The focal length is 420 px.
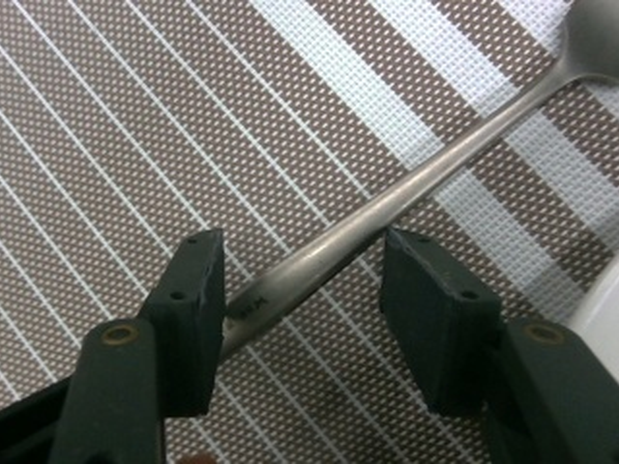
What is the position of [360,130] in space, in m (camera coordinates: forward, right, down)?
(0.118, 0.014, -0.028)

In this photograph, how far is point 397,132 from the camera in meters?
0.12

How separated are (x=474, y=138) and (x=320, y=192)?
4.2 centimetres

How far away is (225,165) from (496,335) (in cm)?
8.2

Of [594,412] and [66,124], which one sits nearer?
[594,412]

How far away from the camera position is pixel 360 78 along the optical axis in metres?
0.12

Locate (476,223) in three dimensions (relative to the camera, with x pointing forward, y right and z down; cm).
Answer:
(11.6, 4.4, -0.2)

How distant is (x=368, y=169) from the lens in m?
0.12

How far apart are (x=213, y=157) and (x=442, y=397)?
0.09 meters

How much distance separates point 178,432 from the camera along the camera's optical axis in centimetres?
11.7

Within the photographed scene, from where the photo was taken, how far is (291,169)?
0.12 m

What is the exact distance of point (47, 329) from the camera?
4.71 inches

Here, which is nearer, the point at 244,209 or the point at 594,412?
the point at 594,412

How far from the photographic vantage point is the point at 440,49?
11.8 centimetres

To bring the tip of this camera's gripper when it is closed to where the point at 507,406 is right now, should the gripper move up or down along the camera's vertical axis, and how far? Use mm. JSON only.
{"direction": "down", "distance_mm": 17}

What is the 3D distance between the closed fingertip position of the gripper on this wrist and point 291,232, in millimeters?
9

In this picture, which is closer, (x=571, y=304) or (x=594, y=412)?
(x=594, y=412)

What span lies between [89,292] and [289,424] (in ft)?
0.23

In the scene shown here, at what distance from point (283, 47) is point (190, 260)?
7.2 cm

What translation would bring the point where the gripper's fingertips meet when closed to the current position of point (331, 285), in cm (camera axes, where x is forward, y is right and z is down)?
(0.2, 0.7, 0.7)

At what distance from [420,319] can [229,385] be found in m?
0.06

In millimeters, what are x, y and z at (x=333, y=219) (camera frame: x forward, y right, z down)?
(118, 6, -3)

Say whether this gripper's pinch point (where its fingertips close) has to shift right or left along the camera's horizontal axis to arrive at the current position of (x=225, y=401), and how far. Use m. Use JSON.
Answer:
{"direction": "left", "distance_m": 0.023}

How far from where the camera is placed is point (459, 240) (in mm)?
116

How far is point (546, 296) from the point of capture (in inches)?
4.51
